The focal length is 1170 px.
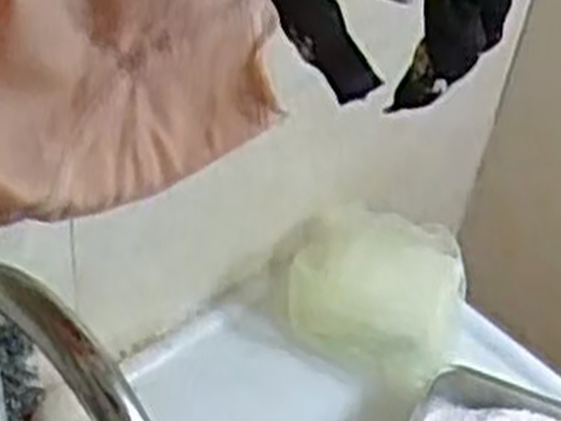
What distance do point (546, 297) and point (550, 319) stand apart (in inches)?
0.75

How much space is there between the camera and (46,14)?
0.304 metres

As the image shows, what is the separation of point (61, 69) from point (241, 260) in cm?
41.8

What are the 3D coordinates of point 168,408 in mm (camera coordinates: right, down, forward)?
(-61, 108, 631)

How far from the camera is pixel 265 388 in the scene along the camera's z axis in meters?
0.662

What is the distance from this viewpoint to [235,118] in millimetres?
355

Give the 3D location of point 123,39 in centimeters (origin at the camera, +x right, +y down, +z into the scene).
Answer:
(-4.5, -4.9, 33.5)

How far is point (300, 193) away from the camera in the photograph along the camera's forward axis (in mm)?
726

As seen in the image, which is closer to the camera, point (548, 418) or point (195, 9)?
point (195, 9)

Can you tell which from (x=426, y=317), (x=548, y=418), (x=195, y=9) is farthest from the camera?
(x=426, y=317)

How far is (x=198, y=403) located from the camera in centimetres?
64.0

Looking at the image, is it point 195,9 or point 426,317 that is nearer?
point 195,9

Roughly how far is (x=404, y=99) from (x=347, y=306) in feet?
0.899

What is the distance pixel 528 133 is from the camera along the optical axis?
0.774 meters

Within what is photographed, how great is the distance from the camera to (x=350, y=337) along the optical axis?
66.1cm

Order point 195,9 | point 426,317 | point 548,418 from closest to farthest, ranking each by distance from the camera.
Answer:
1. point 195,9
2. point 548,418
3. point 426,317

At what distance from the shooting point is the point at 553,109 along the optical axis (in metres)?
0.757

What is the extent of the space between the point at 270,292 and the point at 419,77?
348 mm

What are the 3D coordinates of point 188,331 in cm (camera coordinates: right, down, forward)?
(-5.4, 7.0, 67.6)

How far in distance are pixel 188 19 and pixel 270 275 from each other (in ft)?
1.358

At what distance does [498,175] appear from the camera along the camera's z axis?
80.3cm

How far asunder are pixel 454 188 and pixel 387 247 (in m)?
0.149
